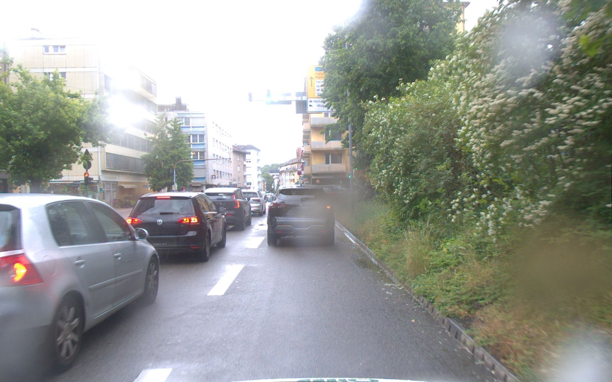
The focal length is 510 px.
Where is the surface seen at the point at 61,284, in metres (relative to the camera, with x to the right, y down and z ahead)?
(-1.90, 0.71, 3.93)

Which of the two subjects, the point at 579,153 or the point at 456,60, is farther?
the point at 456,60

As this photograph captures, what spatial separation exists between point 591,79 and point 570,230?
1.38 meters

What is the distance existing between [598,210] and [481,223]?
98.2 inches

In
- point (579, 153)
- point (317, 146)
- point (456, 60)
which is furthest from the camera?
point (317, 146)

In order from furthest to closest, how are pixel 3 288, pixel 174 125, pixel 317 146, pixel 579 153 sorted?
pixel 174 125, pixel 317 146, pixel 579 153, pixel 3 288

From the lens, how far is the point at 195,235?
412 inches

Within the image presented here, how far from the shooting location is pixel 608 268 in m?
4.24

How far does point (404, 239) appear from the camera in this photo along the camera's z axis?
9.04m

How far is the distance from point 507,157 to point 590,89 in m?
1.47

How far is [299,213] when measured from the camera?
13.1m

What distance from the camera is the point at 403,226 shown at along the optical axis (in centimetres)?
1097

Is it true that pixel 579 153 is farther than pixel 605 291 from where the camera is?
Yes

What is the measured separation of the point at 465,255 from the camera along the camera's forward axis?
22.9 feet

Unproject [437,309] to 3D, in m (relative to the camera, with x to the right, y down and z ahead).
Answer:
(1.58, 1.46, 6.44)

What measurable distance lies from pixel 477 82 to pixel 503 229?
183cm

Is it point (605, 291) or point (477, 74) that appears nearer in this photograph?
point (605, 291)

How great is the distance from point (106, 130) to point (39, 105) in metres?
3.57

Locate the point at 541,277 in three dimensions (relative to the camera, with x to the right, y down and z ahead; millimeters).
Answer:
(2211, 825, 4944)

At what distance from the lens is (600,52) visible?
3.24 meters

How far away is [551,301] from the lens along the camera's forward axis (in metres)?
4.47

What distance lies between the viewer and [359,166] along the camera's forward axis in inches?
965

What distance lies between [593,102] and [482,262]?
254 cm
